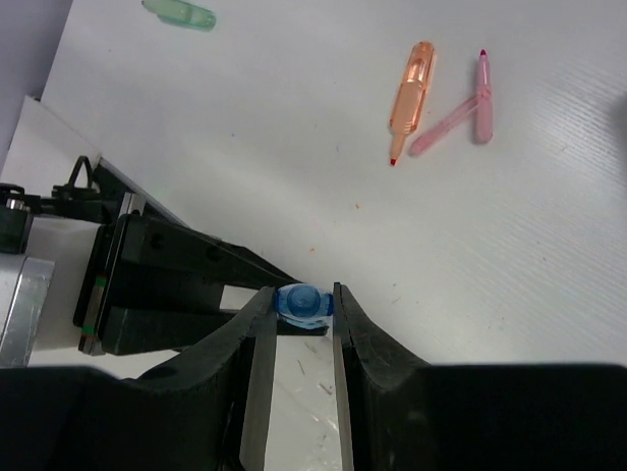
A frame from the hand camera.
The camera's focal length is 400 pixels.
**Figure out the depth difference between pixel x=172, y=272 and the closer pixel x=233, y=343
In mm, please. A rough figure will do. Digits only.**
117

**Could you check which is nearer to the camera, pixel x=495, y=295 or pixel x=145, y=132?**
pixel x=495, y=295

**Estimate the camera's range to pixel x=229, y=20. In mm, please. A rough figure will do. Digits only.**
469

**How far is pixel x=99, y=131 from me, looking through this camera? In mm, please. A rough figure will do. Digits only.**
561

